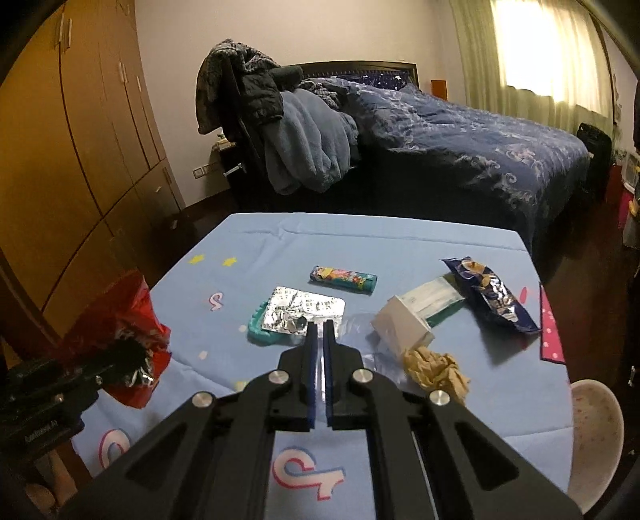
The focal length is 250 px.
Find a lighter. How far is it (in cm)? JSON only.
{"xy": [344, 278], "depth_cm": 28.3}
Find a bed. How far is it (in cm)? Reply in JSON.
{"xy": [460, 131], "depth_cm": 61.6}
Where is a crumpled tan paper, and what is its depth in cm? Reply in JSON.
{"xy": [436, 370], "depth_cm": 15.9}
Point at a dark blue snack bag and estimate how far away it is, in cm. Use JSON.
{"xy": [492, 297], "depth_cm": 20.9}
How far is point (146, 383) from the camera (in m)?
0.11
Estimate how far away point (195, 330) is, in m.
0.27
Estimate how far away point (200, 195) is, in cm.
198.7
